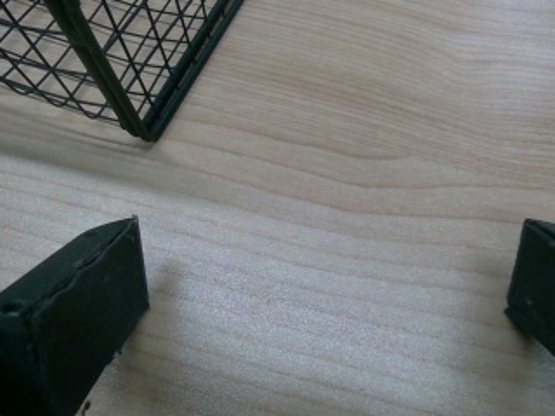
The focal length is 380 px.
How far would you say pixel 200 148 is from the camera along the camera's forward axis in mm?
117

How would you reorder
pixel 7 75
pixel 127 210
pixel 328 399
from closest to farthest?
1. pixel 328 399
2. pixel 127 210
3. pixel 7 75

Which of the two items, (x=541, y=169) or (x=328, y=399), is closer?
(x=328, y=399)

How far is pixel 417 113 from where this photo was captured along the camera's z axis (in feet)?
0.396

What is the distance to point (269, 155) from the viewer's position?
0.115 meters

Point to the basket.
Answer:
[143, 113]

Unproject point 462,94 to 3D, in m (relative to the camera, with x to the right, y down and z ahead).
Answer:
(0.062, -0.038, 0.124)

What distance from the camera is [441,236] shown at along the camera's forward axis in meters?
0.101

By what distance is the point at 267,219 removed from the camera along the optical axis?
0.106 m

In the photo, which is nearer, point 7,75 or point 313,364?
point 313,364

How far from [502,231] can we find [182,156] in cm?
9.5

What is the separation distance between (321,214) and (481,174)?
0.050 meters

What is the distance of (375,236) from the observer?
102 millimetres

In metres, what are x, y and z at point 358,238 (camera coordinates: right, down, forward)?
(0.022, 0.008, 0.102)

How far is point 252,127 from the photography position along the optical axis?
120mm

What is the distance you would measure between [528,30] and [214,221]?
13.6 centimetres

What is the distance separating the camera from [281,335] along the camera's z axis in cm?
9.1

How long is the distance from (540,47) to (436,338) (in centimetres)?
11.6
